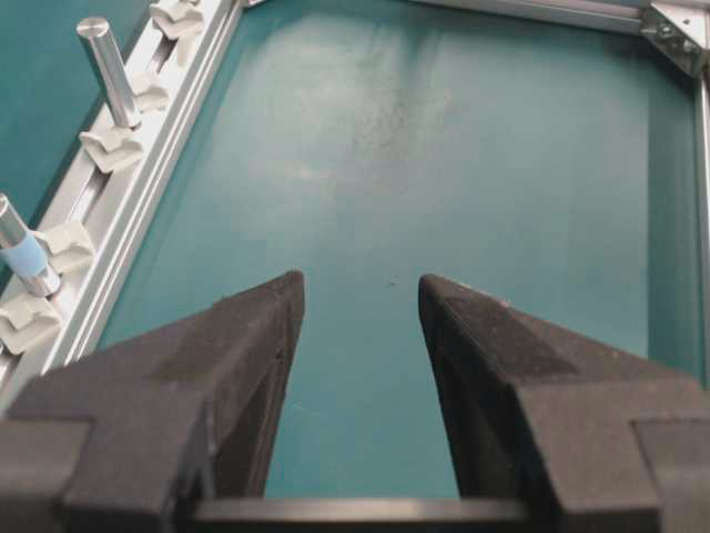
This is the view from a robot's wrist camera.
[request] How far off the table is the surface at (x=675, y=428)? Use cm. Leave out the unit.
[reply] 20.4
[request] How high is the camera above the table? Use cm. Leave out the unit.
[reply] 26.3
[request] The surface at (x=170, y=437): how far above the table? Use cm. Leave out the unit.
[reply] 20.3
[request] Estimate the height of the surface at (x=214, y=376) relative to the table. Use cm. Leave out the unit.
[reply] 19.6
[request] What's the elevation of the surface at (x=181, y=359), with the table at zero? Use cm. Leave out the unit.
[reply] 19.2
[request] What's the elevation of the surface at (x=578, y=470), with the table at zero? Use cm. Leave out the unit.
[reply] 20.5
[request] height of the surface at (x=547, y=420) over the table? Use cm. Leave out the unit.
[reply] 20.2
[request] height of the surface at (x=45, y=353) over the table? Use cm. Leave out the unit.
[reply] 2.6
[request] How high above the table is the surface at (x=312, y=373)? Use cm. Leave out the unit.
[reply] 0.0
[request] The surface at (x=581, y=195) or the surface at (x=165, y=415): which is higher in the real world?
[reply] surface at (x=165, y=415)
